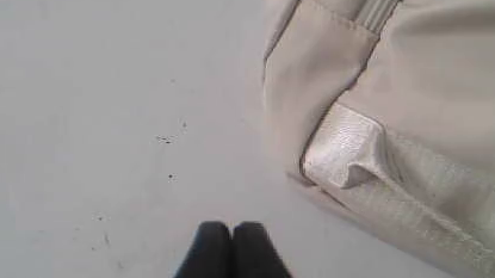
By how much, and which way, is the duffel bag @ 440,51 off to the side of the gripper?
9.4 centimetres to the right or so.
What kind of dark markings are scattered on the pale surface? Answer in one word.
Specks
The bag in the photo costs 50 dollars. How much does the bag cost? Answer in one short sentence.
The bag costs 50 dollars.
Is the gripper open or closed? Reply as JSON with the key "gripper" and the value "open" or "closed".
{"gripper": "closed"}
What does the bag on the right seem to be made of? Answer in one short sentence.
The bag seems to be made of fabric.
